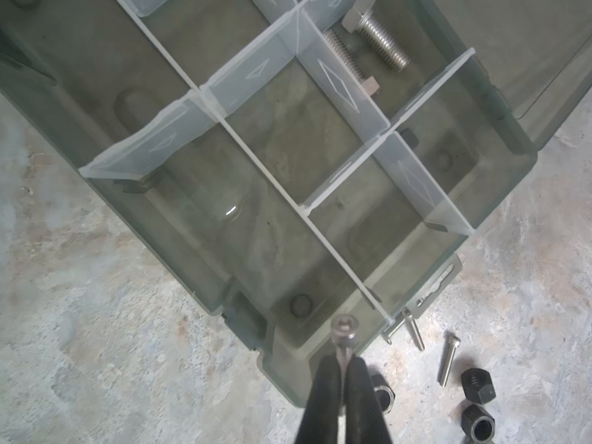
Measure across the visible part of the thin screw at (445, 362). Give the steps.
Physical size ≈ 3.5 cm
Edge pixels: (439, 383), (455, 336)
Apparent size = √((455 − 439)² + (383 − 336)²) = 50 px
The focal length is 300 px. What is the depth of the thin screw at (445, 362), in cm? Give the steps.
Distance = focal length × physical size ÷ apparent size = 300 × 3.5 ÷ 50 = 21.0 cm
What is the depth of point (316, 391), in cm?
7.5
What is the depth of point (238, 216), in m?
0.19
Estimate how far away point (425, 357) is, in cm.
22.1
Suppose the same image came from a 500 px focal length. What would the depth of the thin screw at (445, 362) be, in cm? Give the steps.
Distance = focal length × physical size ÷ apparent size = 500 × 3.5 ÷ 50 = 35.0 cm
